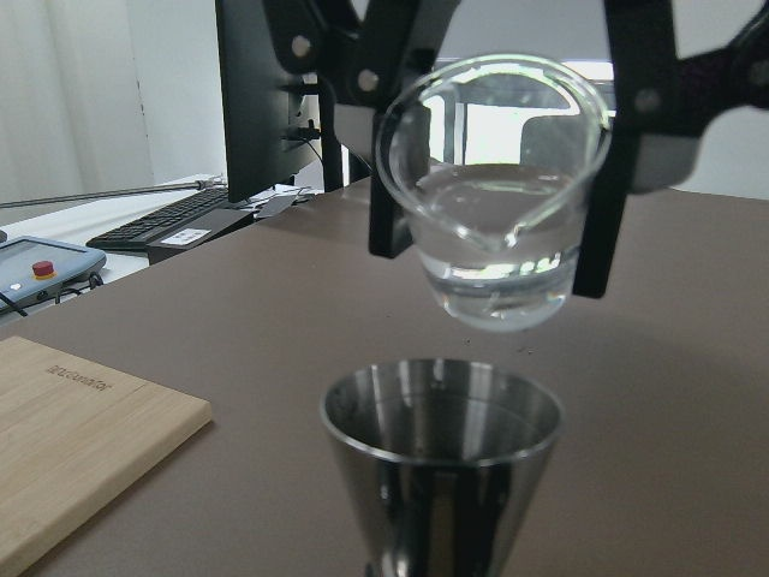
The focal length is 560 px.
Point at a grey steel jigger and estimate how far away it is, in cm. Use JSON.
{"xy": [445, 441], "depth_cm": 12.3}
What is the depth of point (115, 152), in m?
2.291
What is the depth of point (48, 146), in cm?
230.8
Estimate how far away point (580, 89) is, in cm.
12.6
